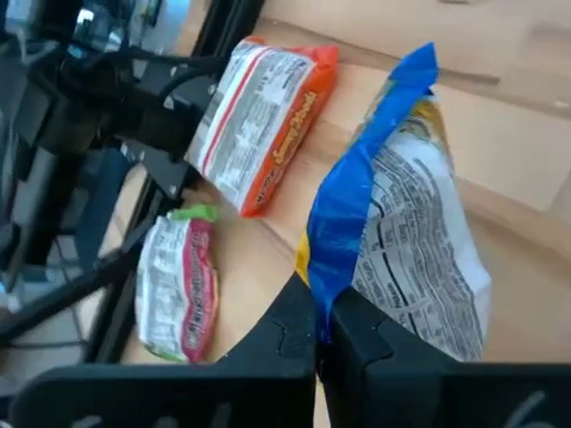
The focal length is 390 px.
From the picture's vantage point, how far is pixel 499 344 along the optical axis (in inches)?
7.06

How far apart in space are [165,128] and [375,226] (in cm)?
32.4

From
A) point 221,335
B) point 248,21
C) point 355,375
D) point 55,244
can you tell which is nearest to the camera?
point 355,375

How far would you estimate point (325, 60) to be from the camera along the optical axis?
10.91 inches

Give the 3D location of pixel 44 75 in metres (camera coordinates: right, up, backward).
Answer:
(-0.195, 0.112, -0.310)

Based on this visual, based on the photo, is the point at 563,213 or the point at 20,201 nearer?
the point at 563,213

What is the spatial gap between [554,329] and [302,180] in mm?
181

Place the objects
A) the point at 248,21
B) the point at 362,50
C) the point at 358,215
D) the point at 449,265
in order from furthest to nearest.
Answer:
the point at 248,21 → the point at 362,50 → the point at 449,265 → the point at 358,215

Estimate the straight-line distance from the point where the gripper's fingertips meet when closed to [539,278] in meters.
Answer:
0.12

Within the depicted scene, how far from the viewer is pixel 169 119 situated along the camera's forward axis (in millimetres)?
381

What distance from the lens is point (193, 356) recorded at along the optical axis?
0.33 metres

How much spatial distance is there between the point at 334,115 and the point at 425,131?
17.7 centimetres

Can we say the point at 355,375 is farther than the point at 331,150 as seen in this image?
No

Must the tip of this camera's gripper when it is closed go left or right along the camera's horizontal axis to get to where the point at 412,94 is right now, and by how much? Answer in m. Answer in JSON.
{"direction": "right", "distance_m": 0.027}

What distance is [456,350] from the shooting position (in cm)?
12.3

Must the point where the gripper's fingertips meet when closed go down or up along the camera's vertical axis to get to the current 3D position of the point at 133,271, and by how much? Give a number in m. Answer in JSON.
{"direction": "down", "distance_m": 0.045}

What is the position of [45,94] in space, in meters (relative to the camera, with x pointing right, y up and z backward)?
(-0.192, 0.096, -0.306)

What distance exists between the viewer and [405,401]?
4.9cm

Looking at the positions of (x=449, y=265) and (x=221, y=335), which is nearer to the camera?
(x=449, y=265)

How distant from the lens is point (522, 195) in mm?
184

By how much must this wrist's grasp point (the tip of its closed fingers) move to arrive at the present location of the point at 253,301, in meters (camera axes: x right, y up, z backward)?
(-0.035, -0.050, -0.200)

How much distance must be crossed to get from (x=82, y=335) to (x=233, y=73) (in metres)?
0.46

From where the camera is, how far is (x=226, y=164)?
1.024ft

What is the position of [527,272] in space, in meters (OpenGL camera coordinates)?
(0.110, -0.027, -0.176)

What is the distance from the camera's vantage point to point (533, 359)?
0.552 feet

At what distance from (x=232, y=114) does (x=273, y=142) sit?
2.03 inches

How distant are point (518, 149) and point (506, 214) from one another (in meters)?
0.03
